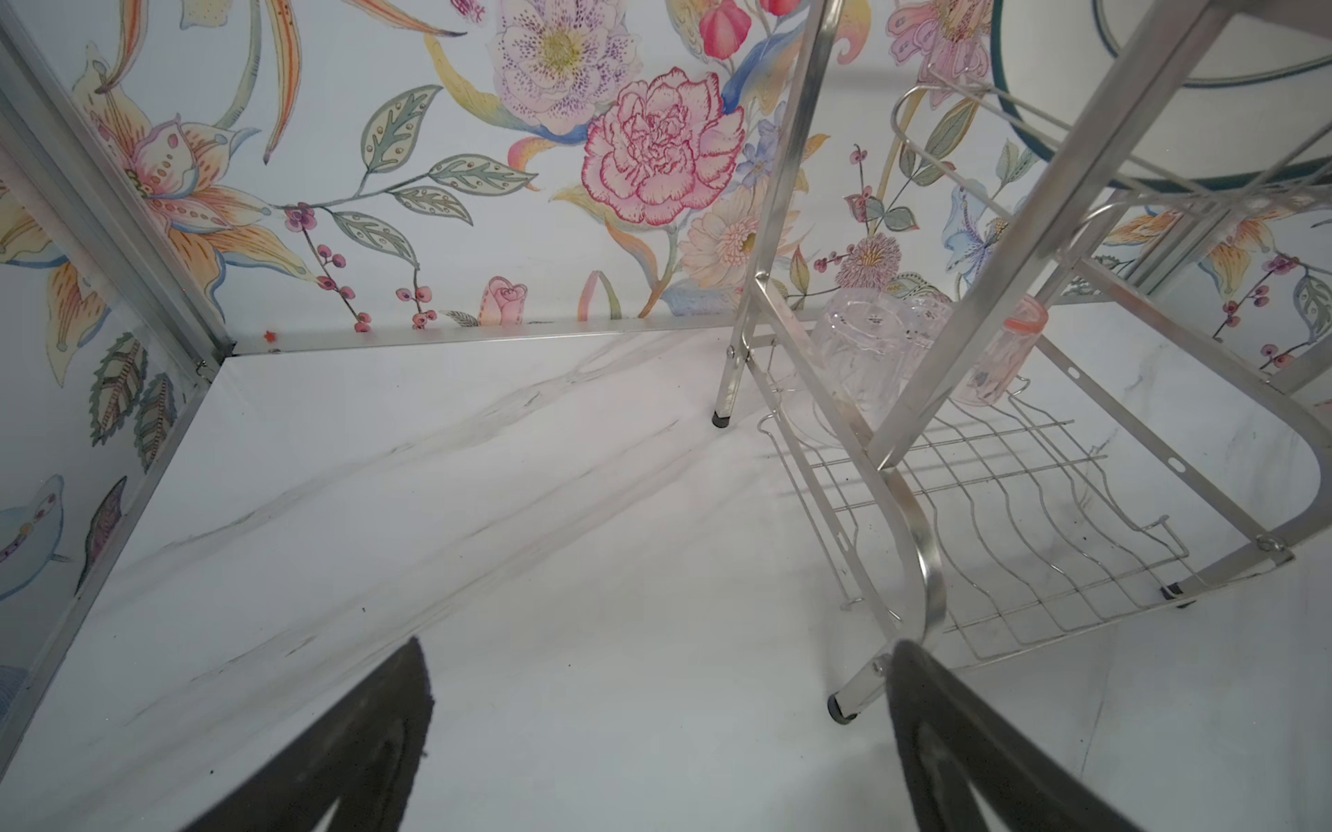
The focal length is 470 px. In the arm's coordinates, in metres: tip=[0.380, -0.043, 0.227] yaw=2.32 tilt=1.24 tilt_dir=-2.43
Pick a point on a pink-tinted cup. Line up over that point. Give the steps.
Pink-tinted cup: at (1001, 360)
Where the gripper would land: (612, 812)
Offset right in the picture ≈ 0.314 m
Offset up in the picture ≈ 0.272 m
Picture right, in the arm's axes = (cos(yaw), sin(yaw)) = (cos(2.32), sin(2.32)) = (-0.681, 0.732)
Picture up, in the arm's axes = (-sin(yaw), cos(yaw)) = (-0.732, -0.681)
Move = offset right · picture right + offset up · picture up = 0.314 · (-0.681, 0.732) + 0.272 · (-0.732, -0.681) = (-0.413, 0.045) m
New position = tip + move = (0.380, -0.043) + (-0.413, 0.045) = (-0.033, 0.002) m
Length of the move = √((-0.413)² + 0.045²) = 0.415 m
Lined up before the move (within 0.02 m)? 0.415 ≥ 0.02, so no
